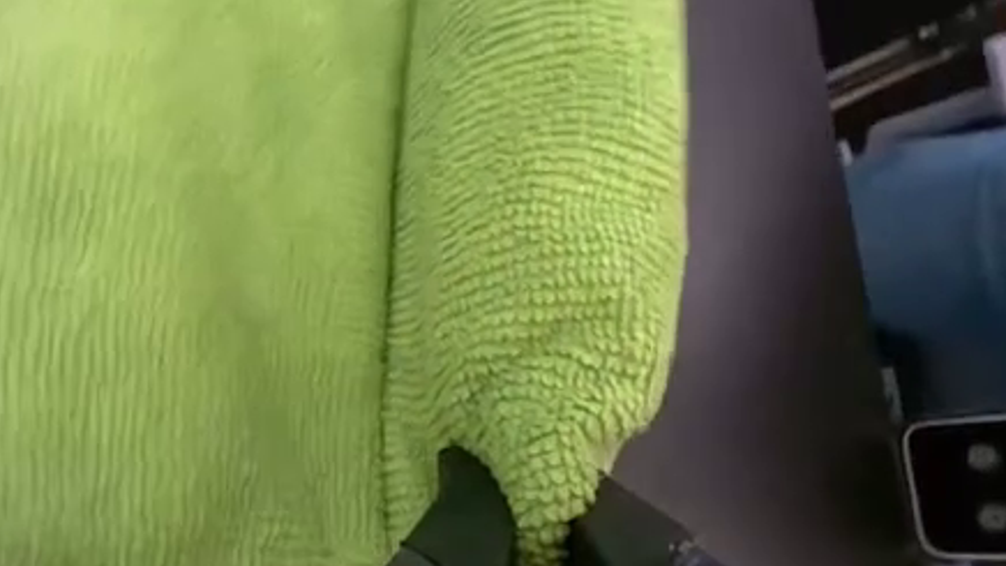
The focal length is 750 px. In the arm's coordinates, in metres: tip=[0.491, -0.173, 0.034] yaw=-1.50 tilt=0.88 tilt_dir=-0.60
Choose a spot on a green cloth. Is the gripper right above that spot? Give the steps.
Green cloth: at (199, 218)
Going straight down, the gripper lands at: (407, 515)
Gap right in the picture ≈ -0.042 m
Gap up in the picture ≈ 0.045 m
Picture right, in the arm's axes = (cos(yaw), sin(yaw)) = (cos(-1.50), sin(-1.50)) = (0.071, -0.997)
Picture up, in the arm's axes = (-sin(yaw), cos(yaw)) = (0.997, 0.071)
Move = gap right * picture right + gap up * picture up = -0.042 * (0.071, -0.997) + 0.045 * (0.997, 0.071) = (0.042, 0.045) m
Target = tip + move = (0.491, -0.173) + (0.042, 0.045) = (0.533, -0.128) m
Distance to move = sqrt(0.042^2 + 0.045^2) = 0.062 m
Lined up (within 0.02 m)? 0.062 >= 0.02, so no
